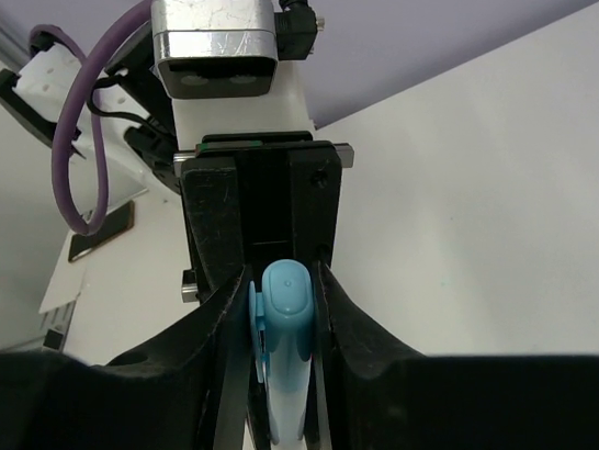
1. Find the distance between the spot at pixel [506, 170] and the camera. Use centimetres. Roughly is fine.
Estimated at 49 centimetres.
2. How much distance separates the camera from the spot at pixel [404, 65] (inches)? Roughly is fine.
Depth: 26 inches.
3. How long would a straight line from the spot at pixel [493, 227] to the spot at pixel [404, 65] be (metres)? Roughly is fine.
Roughly 0.32 metres.
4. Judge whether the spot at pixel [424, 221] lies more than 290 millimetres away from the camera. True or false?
true
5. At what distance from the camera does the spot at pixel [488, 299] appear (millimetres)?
It's about 426 millimetres away.
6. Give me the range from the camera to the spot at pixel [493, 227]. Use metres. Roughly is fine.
Close to 0.46 metres.
